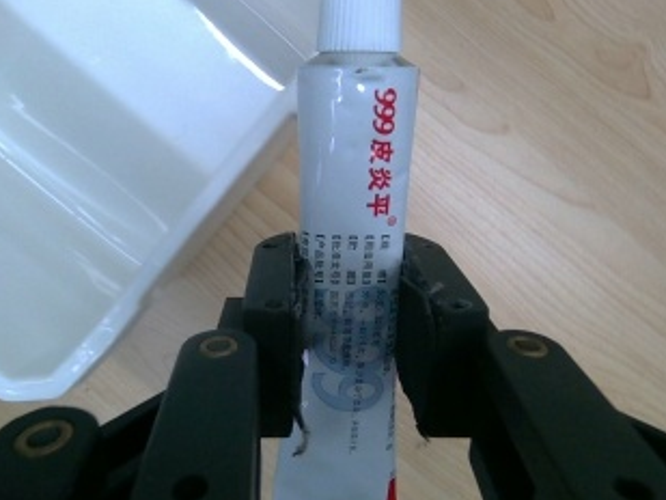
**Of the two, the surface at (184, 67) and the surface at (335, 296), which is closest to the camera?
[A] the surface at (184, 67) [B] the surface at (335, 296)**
[B]

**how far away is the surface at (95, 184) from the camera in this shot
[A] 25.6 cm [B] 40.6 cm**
[A]

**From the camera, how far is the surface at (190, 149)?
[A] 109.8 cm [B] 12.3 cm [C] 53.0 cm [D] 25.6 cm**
[D]

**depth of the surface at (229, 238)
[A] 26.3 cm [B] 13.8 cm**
[A]

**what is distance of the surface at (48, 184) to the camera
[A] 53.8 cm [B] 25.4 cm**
[B]

